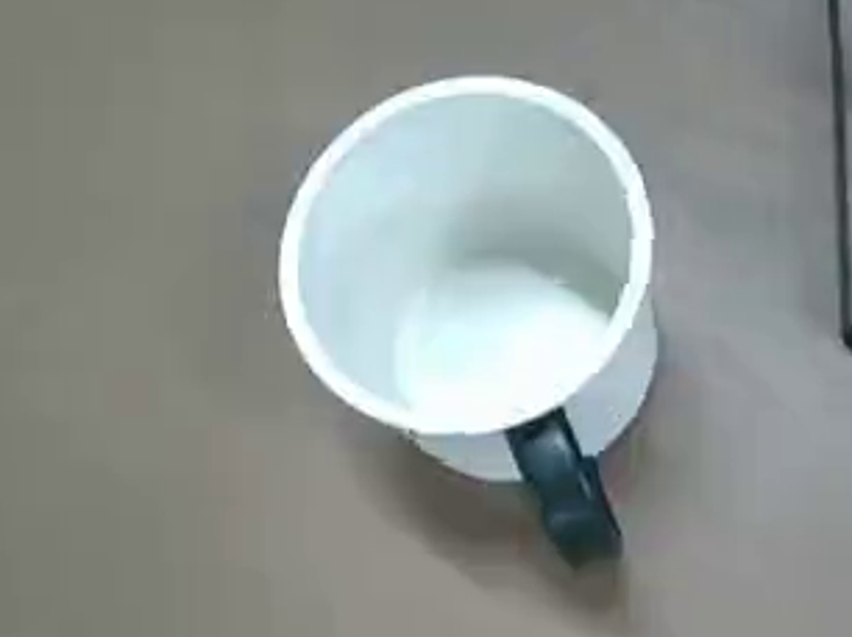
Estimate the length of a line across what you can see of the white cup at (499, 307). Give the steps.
Real size ≈ 8.9 cm
Endpoints: (409, 437), (616, 140)
Apparent size = sqrt((616 - 409)^2 + (437 - 140)^2) = 362 px
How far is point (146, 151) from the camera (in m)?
0.394
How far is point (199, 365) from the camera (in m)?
0.368
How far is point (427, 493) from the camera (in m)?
0.341
